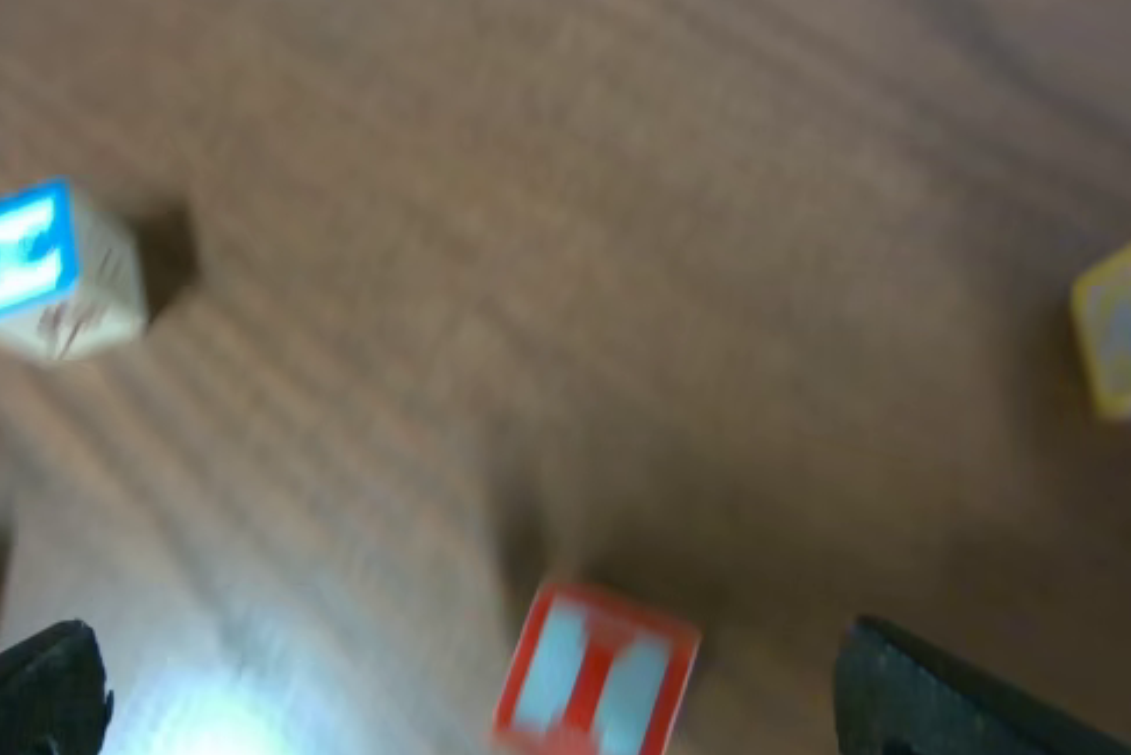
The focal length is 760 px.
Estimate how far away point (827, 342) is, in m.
0.17
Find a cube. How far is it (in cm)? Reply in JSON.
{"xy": [49, 256], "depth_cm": 17.5}
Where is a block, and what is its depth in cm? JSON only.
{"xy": [607, 651], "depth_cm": 13.4}
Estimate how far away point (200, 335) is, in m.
0.20
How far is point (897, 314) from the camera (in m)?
0.17
